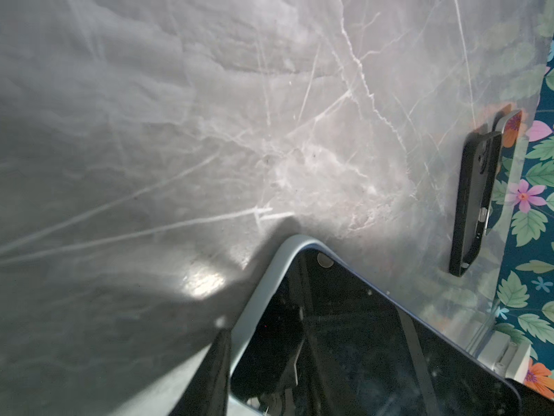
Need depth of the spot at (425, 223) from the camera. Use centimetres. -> 21.4 centimetres
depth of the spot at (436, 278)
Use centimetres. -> 26.2 centimetres
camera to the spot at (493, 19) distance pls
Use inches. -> 8.8 inches
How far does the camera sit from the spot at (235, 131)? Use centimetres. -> 8.8 centimetres
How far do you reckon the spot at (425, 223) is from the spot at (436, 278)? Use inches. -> 3.5 inches
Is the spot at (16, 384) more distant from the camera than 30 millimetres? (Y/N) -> Y
